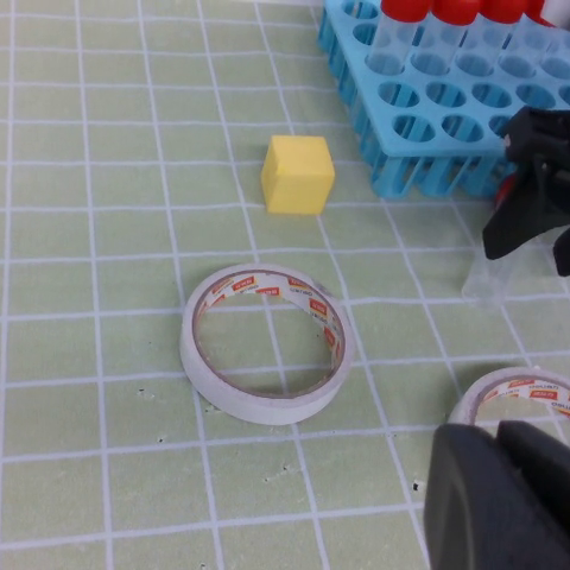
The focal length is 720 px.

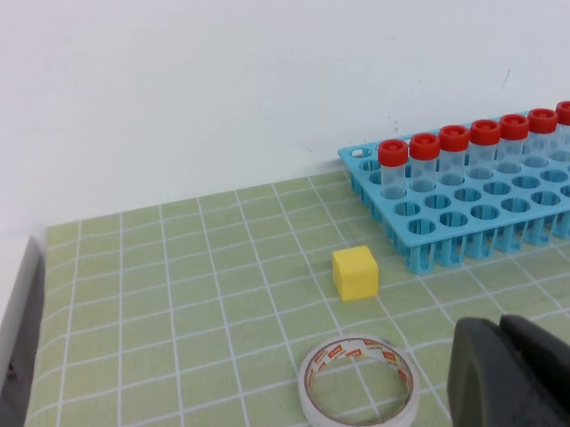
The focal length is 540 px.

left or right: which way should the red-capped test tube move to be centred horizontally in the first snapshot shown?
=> left
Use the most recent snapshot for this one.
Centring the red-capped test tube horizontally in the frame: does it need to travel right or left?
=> left
